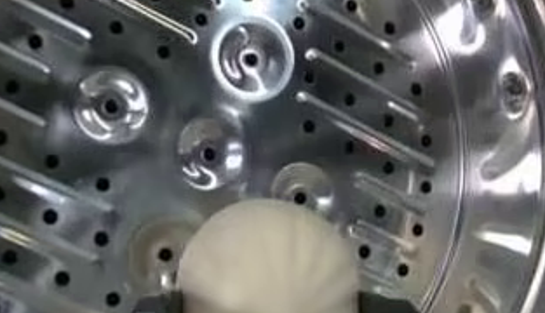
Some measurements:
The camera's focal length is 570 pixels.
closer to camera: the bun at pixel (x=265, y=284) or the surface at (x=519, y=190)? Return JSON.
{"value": "bun at pixel (x=265, y=284)"}
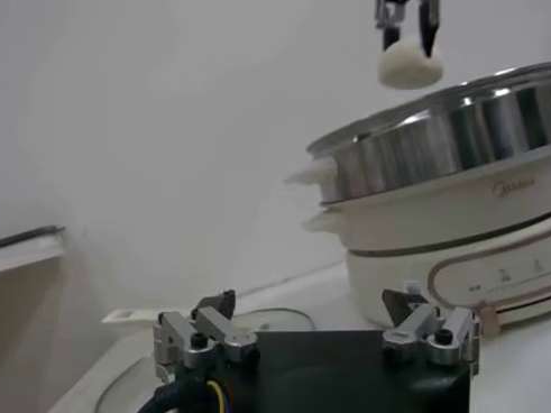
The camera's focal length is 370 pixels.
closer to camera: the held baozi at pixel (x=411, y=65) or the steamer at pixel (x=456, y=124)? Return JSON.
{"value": "steamer"}
